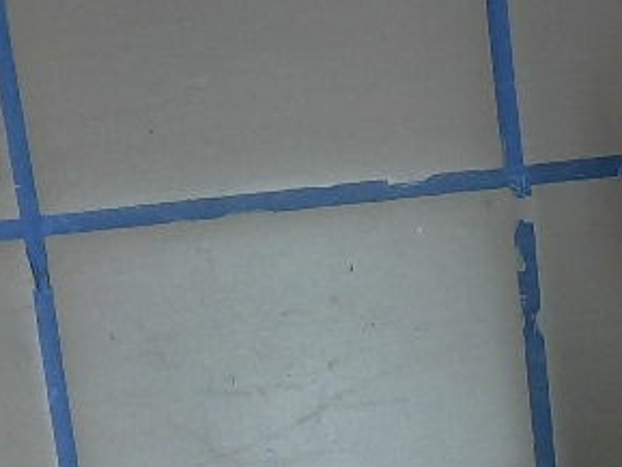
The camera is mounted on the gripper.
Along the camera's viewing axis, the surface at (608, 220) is 47 cm out.
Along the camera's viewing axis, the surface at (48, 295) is 51 cm out.
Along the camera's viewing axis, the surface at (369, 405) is 49 cm out.
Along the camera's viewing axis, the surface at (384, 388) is 49 cm out.
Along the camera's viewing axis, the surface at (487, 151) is 47 cm out.
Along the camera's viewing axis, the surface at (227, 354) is 50 cm out.
